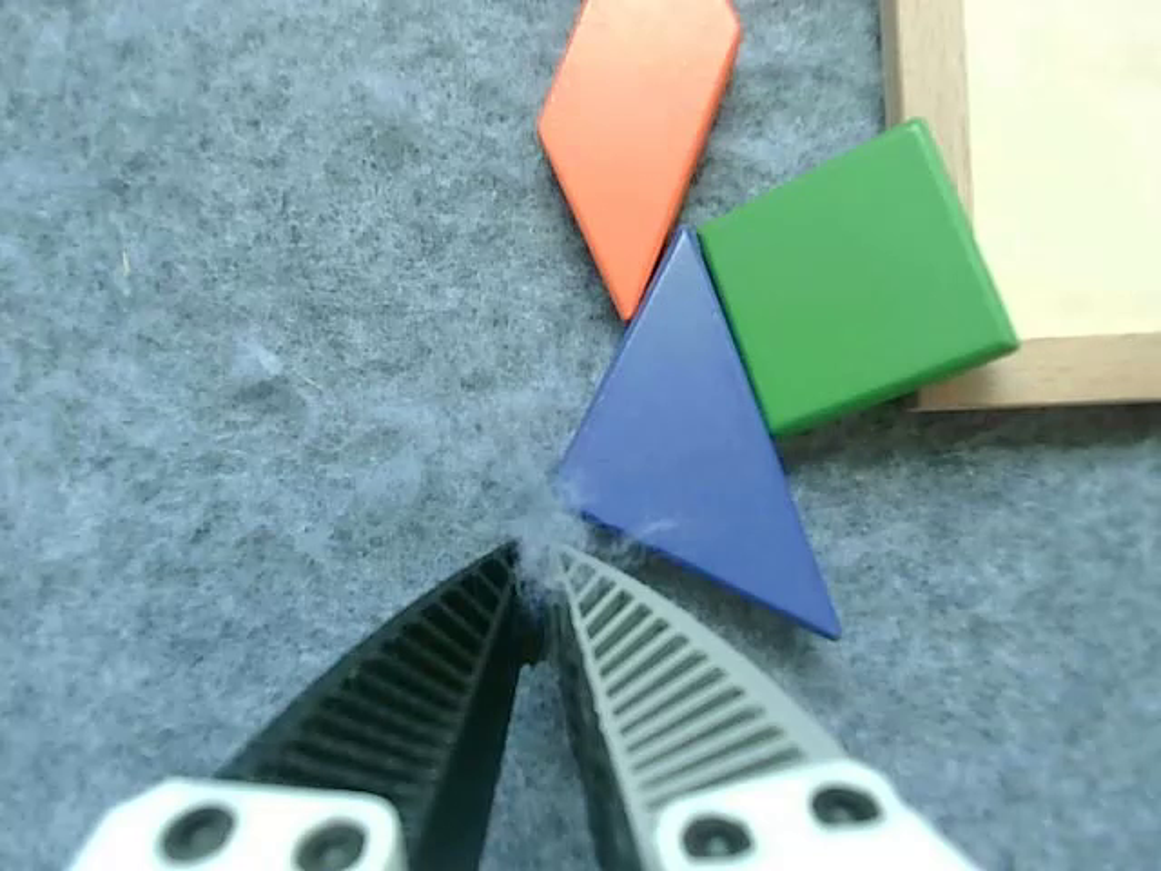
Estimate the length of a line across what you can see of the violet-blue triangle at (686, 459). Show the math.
Physical size ≈ 3.1 cm
Opposite edges: (568, 504), (766, 430)
Apparent size = √((766 − 568)² + (504 − 430)²) = 211 px
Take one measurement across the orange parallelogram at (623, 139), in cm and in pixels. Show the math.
Physical size ≈ 2.5 cm
Opposite edges: (543, 108), (695, 167)
Apparent size = √((695 − 543)² + (167 − 108)²) = 163 px
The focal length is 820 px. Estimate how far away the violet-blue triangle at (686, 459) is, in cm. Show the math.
Depth = focal length × physical size ÷ apparent size = 820 × 3.1 ÷ 211 = 12.0 cm
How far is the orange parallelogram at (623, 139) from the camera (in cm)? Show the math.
Depth = focal length × physical size ÷ apparent size = 820 × 2.5 ÷ 163 = 12.6 cm
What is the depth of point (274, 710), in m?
0.134
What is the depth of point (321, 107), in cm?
13.8
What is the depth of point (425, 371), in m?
0.135
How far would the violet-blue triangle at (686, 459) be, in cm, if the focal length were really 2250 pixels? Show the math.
Depth = focal length × physical size ÷ apparent size = 2250 × 3.1 ÷ 211 = 33.1 cm
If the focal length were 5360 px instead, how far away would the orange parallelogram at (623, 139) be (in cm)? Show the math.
Depth = focal length × physical size ÷ apparent size = 5360 × 2.5 ÷ 163 = 82.2 cm
